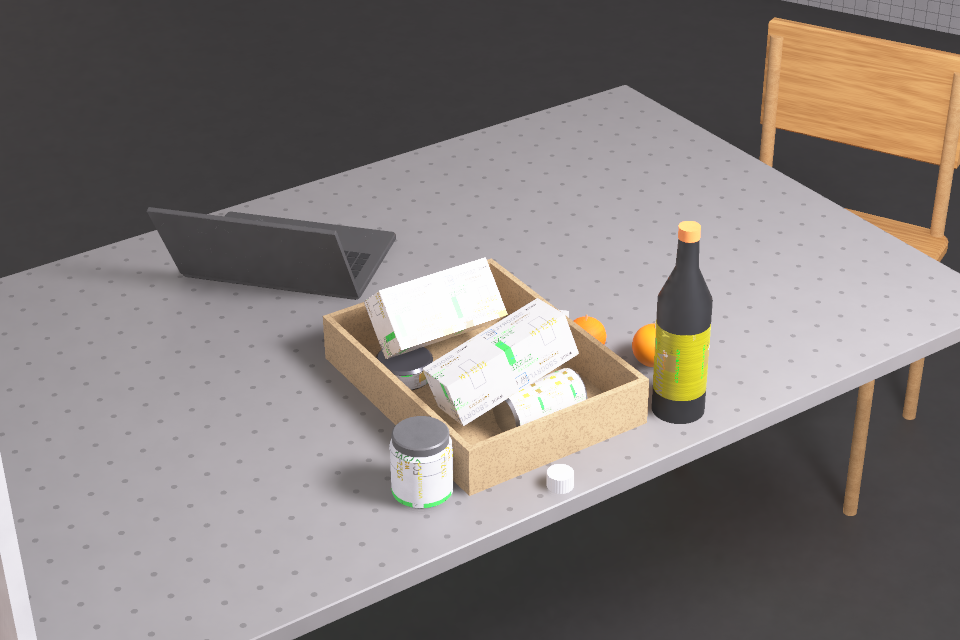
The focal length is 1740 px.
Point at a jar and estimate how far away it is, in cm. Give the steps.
Position in the image: (421, 462)
Edges: (421, 416), (421, 508)
Apparent span = 508 − 416 = 92 px
True span ≈ 12.1 cm
Depth = focal length × true span / apparent span = 1740 × 12.1 / 92 = 228.8 cm
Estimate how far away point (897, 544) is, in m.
3.464
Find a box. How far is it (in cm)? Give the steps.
Position in the image: (435, 308)
Edges: (374, 327), (496, 287)
Apparent span = √((496 − 374)² + (327 − 287)²) = 128 px
True span ≈ 19.3 cm
Depth = focal length × true span / apparent span = 1740 × 19.3 / 128 = 262.4 cm
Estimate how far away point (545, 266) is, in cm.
284.6
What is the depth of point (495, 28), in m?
5.643
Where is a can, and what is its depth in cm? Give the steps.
Position in the image: (540, 399)
Edges: (494, 416), (581, 381)
Apparent span = √((581 − 494)² + (416 − 381)²) = 94 px
True span ≈ 13.3 cm
Depth = focal length × true span / apparent span = 1740 × 13.3 / 94 = 246.2 cm
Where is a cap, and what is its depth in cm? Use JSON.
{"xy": [560, 478], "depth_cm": 233.6}
